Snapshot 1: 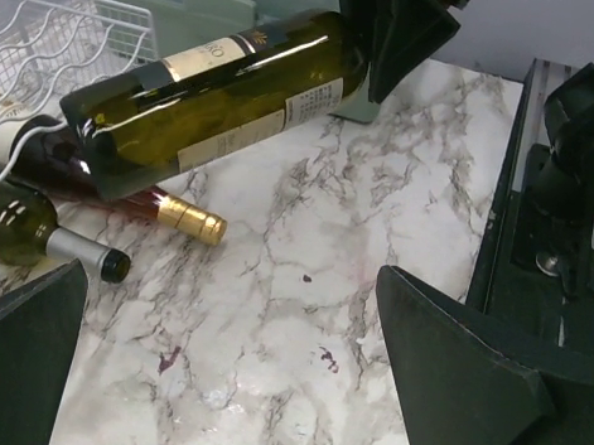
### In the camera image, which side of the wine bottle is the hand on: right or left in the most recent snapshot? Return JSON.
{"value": "right"}

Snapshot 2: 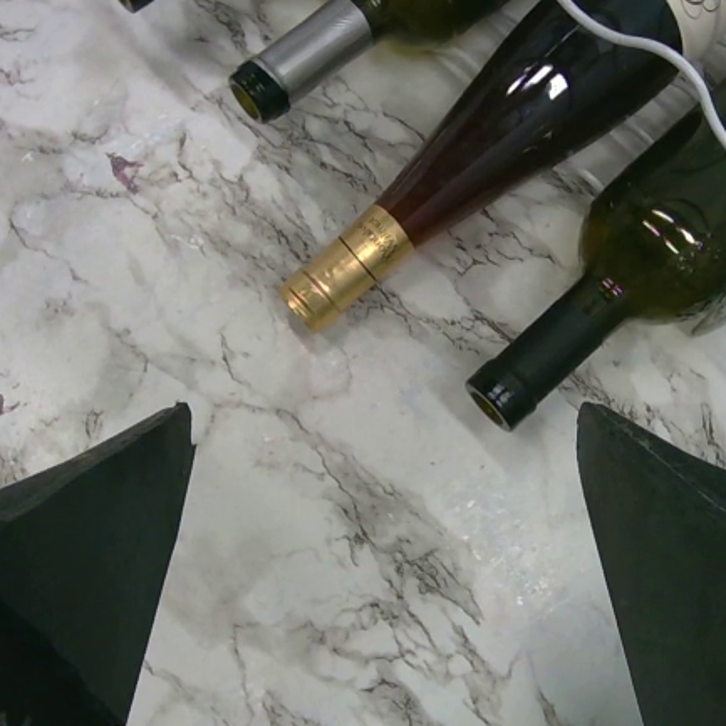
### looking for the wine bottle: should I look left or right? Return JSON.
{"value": "right"}

